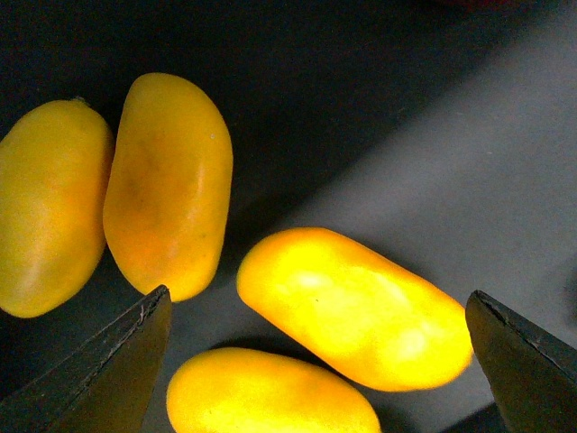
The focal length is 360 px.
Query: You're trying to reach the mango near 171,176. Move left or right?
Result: left
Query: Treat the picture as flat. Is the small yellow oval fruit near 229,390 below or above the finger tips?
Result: below
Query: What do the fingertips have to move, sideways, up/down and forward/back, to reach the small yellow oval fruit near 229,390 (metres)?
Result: left by 0.04 m, then down by 0.09 m, then forward by 0.03 m
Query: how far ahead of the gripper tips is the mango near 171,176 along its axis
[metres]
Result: 0.08 m
